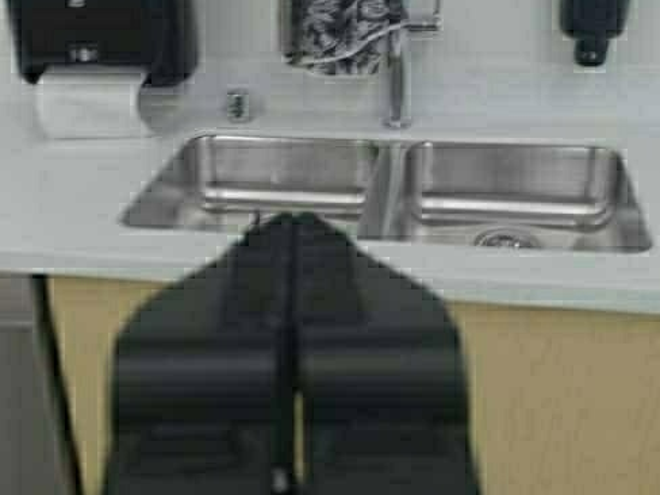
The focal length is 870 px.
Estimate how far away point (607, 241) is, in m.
1.275
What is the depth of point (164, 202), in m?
1.329
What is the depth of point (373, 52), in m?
1.368
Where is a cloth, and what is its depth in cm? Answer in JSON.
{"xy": [348, 10], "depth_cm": 129.6}
